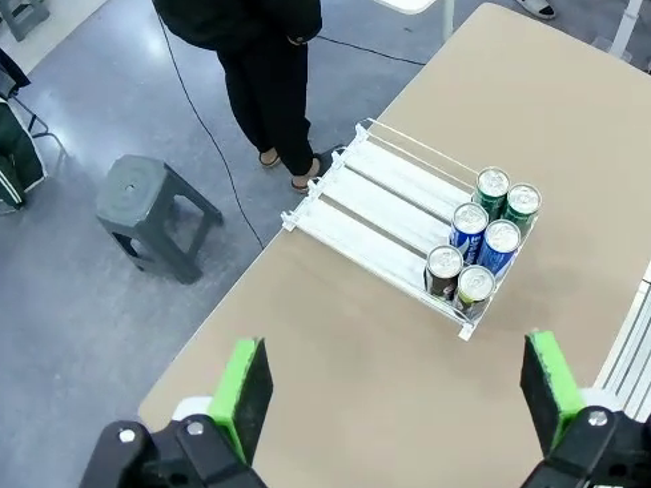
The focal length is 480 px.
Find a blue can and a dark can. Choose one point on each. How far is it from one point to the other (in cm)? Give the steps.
Blue can: pixel (470, 218), depth ≈ 68.4 cm
Dark can: pixel (443, 265), depth ≈ 67.0 cm
Difference in the image plane ≈ 7.6 cm
Depth difference = 68.4 - 67.0 = 1.4 cm
Distance = √(difference in the image plane² + depth difference²) = √(7.6² + 1.4²) = 7.7 cm
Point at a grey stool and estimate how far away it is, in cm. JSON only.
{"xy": [139, 190], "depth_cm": 144.7}
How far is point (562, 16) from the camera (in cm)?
241.3
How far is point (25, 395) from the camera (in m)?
1.450
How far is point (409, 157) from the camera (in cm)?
90.7
